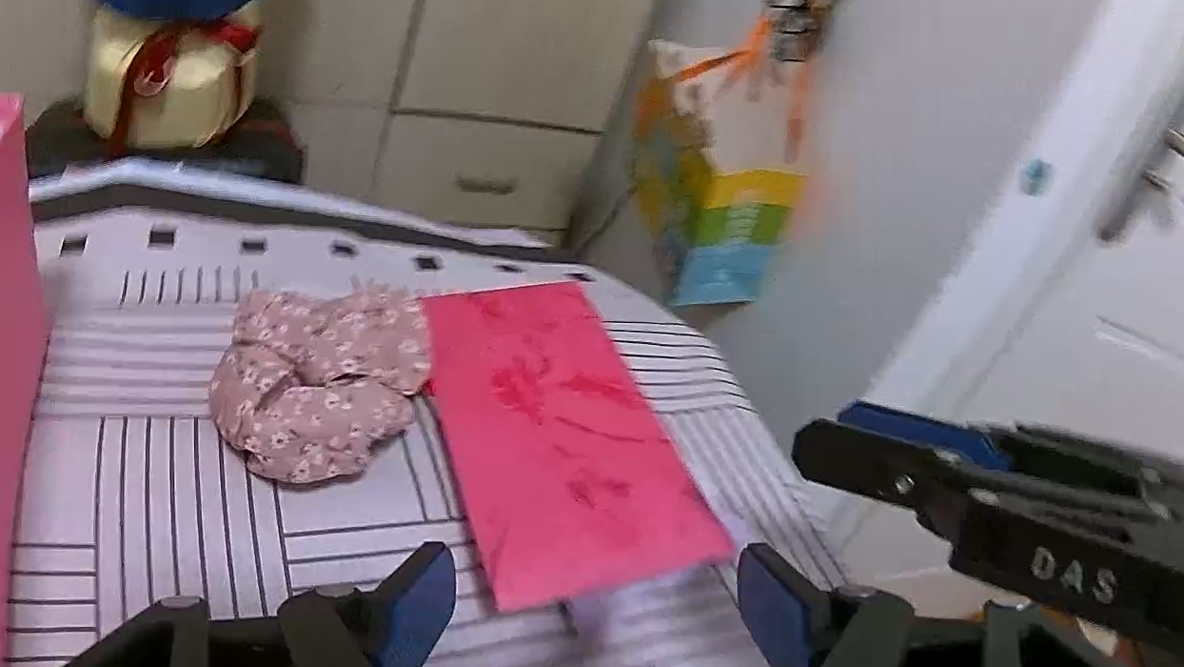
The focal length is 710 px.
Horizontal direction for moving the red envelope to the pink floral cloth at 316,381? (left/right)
Left.
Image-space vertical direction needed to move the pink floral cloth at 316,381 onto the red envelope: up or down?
Down.
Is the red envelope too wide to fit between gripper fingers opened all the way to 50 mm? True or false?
True.
